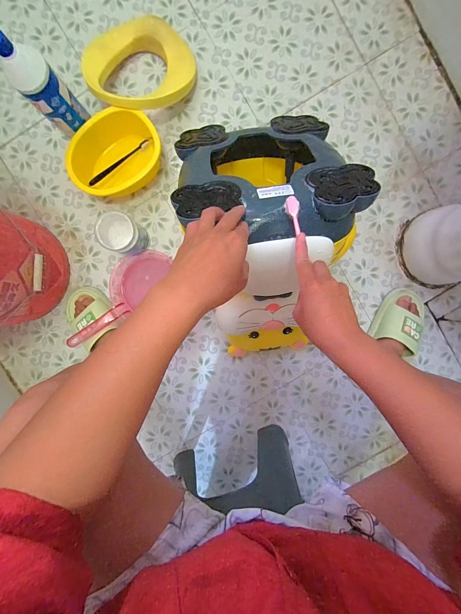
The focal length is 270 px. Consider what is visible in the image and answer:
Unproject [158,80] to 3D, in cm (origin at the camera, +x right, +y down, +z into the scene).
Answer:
(-18.0, -56.8, 67.3)

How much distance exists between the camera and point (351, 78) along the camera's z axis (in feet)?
2.242

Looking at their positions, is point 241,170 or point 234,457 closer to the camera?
point 241,170

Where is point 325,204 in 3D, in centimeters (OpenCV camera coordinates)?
(12.7, -13.7, 36.0)

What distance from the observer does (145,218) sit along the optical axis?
26.87 inches

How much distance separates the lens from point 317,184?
0.386 m

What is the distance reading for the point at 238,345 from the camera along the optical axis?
0.706 m

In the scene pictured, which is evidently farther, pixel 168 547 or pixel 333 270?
pixel 333 270

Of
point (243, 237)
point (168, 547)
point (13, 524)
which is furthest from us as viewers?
point (168, 547)

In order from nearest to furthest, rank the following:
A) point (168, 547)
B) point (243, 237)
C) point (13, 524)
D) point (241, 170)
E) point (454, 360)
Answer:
point (13, 524) < point (243, 237) < point (168, 547) < point (241, 170) < point (454, 360)

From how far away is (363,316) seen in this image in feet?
2.336

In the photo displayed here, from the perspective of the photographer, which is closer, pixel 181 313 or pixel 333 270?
pixel 181 313

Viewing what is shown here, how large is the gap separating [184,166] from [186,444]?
683 mm

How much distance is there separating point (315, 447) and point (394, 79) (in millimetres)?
985

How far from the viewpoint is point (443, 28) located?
2.145 feet

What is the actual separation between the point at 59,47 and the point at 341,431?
1226 millimetres

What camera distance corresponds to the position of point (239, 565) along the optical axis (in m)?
0.203

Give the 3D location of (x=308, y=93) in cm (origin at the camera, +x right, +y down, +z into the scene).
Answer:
(19.7, -54.5, 68.5)

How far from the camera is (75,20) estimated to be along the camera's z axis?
0.661 m

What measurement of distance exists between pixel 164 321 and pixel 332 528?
14.36 inches

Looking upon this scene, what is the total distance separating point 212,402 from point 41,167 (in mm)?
748

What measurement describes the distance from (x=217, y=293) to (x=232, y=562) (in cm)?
21.4

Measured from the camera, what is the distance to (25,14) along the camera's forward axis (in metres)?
0.660
